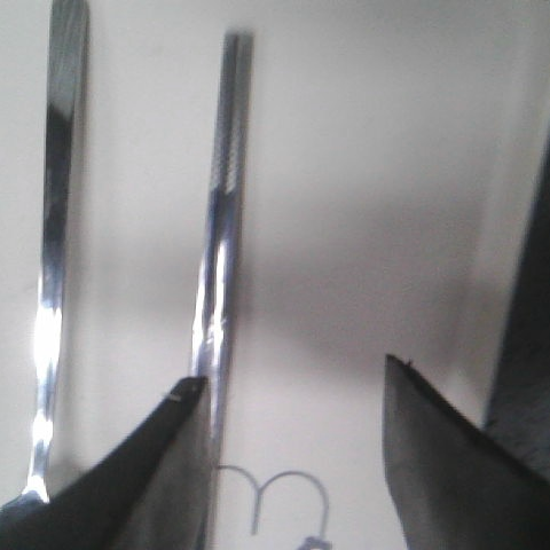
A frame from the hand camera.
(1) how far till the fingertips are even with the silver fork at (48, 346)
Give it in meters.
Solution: approx. 0.055 m
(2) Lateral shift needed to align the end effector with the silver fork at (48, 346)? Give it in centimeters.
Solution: 7.7 cm to the left
